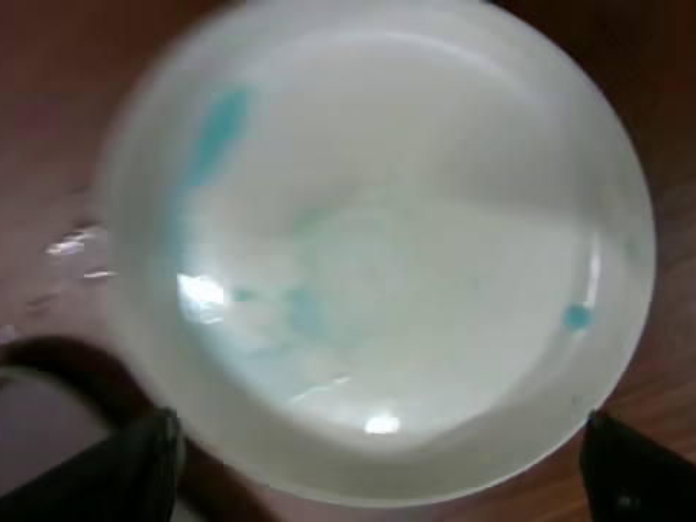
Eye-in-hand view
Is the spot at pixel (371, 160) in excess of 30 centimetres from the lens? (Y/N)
N.
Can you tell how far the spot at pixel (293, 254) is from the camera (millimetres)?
Around 191 millimetres.
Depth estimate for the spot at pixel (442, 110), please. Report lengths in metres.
Around 0.165 metres.
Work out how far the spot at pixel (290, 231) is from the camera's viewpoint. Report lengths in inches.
Around 7.4 inches.
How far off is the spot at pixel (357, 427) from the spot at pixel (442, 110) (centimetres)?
Around 13.2 centimetres.
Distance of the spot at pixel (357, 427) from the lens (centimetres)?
Around 20.0 centimetres.
